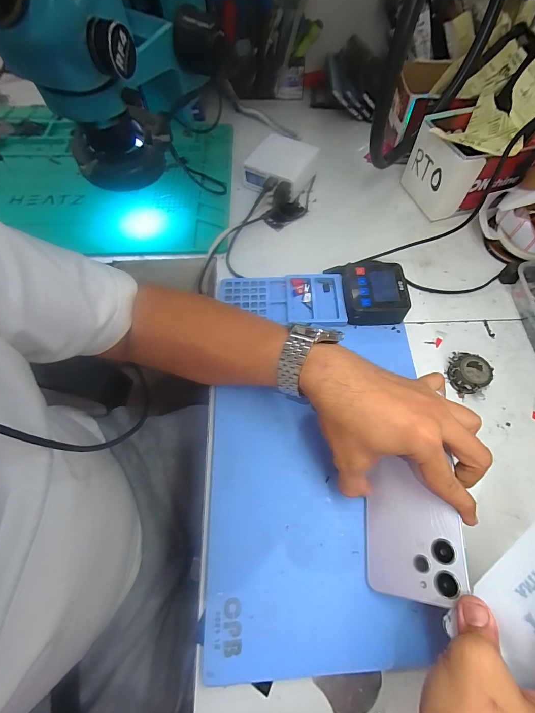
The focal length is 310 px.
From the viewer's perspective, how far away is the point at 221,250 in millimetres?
437

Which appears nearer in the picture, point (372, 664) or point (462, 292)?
point (372, 664)

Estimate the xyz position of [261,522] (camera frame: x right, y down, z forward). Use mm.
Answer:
(-3, 151, 278)

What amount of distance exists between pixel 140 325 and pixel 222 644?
282 millimetres

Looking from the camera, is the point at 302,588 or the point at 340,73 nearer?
the point at 302,588

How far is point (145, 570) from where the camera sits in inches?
15.98

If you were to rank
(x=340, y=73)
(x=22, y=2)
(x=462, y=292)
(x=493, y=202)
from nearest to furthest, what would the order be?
(x=22, y=2)
(x=462, y=292)
(x=493, y=202)
(x=340, y=73)

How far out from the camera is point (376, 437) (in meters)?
0.23

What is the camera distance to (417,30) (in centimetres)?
45.4

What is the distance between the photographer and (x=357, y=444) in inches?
9.28

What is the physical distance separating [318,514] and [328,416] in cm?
10.4

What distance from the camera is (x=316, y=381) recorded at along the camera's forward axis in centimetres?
24.5

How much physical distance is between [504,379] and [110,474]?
0.47 metres

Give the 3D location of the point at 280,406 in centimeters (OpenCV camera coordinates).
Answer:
(1.7, 5.4, 32.8)

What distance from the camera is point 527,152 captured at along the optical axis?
15.20 inches

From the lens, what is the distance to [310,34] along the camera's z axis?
0.53 meters

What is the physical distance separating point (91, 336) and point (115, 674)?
1.251 feet

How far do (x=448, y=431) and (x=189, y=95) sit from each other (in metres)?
0.47

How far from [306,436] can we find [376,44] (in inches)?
30.40

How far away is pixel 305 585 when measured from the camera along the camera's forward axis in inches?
10.05

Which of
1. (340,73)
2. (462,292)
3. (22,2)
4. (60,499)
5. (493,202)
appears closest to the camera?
(22,2)

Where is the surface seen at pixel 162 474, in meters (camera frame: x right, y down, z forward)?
(-0.146, 0.170, 0.451)
